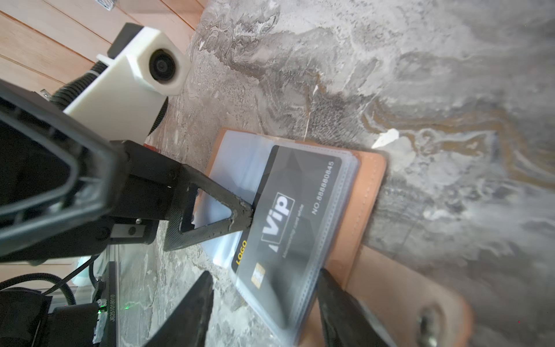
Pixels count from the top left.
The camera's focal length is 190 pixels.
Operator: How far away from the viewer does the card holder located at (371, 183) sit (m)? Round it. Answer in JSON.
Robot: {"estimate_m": 0.09}
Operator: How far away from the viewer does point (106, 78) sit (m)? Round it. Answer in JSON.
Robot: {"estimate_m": 0.12}
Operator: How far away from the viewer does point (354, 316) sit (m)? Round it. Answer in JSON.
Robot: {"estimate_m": 0.07}
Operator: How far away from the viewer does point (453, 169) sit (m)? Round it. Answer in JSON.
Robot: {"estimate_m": 0.08}
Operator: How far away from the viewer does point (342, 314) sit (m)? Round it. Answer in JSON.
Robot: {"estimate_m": 0.07}
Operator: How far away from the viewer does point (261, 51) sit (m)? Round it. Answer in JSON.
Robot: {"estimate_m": 0.21}
